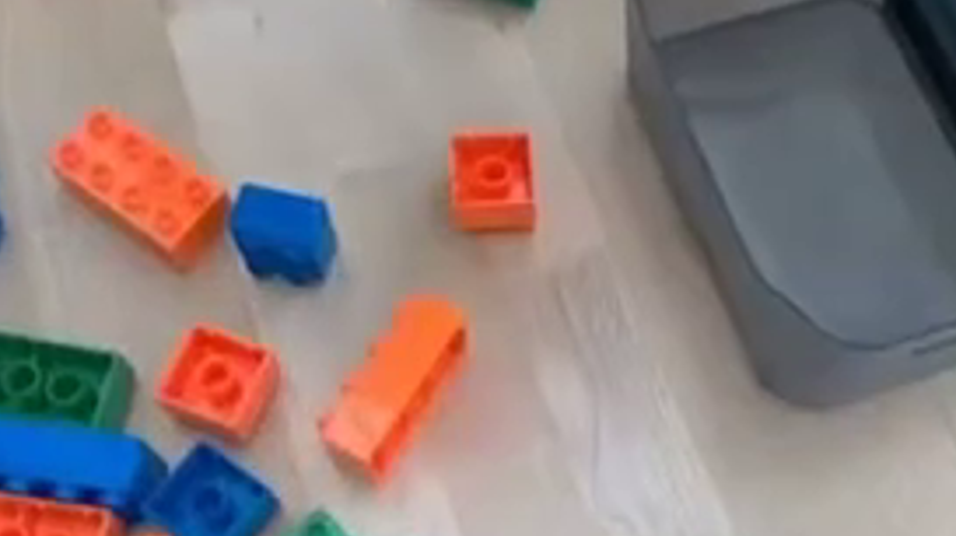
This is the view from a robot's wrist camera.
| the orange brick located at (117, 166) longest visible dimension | 0.07 m |
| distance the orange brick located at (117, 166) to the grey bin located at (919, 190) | 0.32 m |
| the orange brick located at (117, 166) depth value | 0.43 m |
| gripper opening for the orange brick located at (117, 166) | 0.03 m |
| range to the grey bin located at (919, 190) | 0.47 m |
